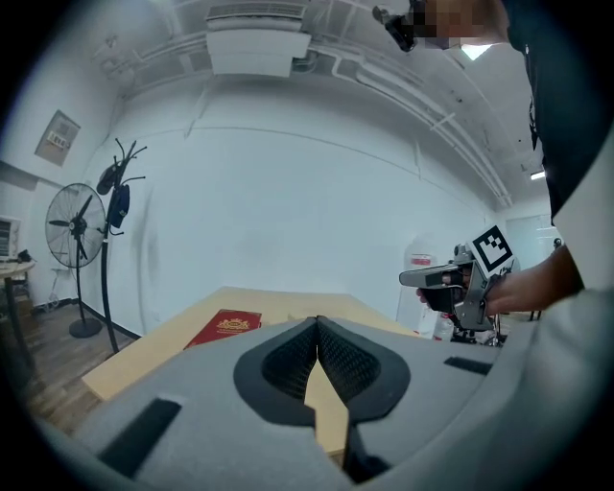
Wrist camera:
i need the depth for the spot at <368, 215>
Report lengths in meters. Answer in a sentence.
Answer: In this image, the depth of the spot at <368, 215> is roughly 1.243 m.
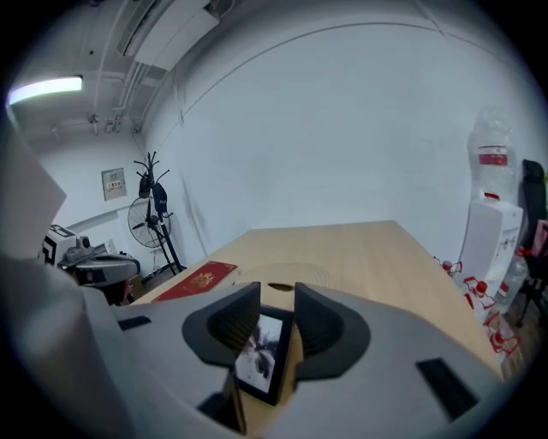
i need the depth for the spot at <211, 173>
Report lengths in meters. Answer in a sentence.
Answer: In this image, the depth of the spot at <211, 173> is roughly 1.059 m.
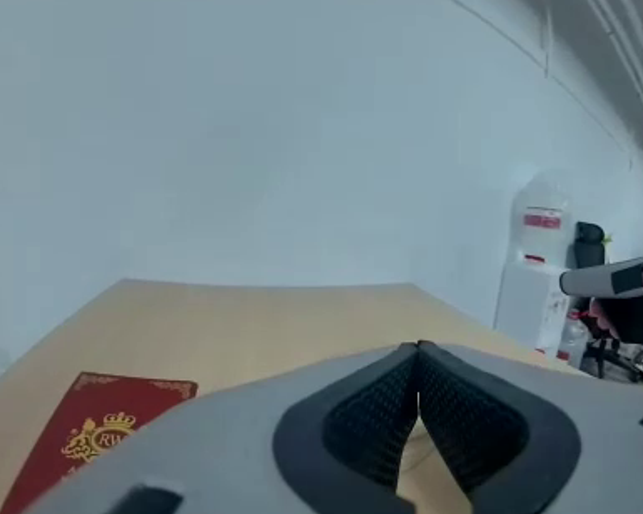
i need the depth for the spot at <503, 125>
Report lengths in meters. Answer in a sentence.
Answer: In this image, the depth of the spot at <503, 125> is roughly 0.915 m.
